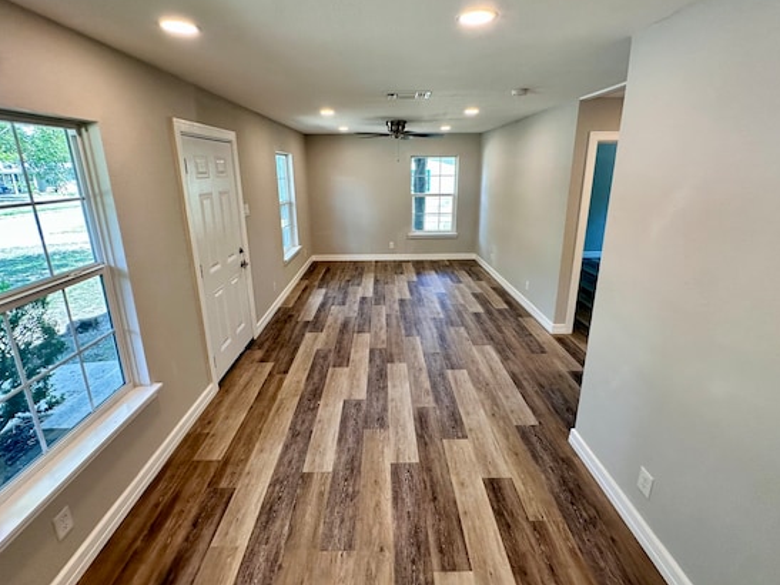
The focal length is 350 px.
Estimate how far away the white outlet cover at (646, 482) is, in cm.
160.8
